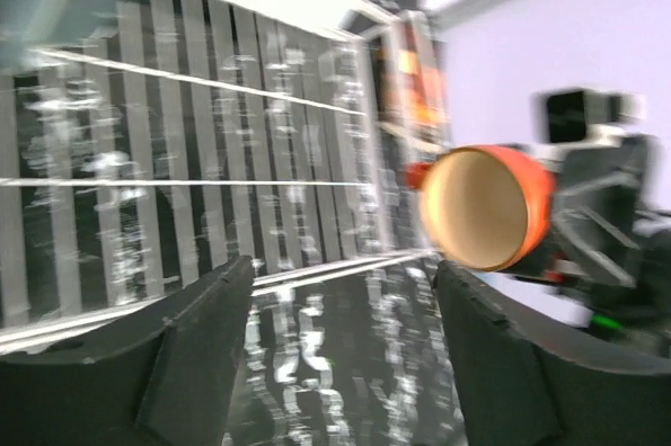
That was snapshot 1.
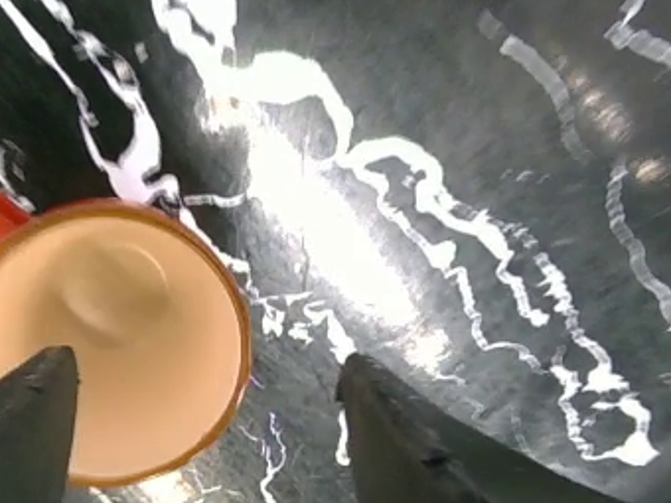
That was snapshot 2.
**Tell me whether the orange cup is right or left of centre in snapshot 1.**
right

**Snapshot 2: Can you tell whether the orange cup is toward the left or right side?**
left

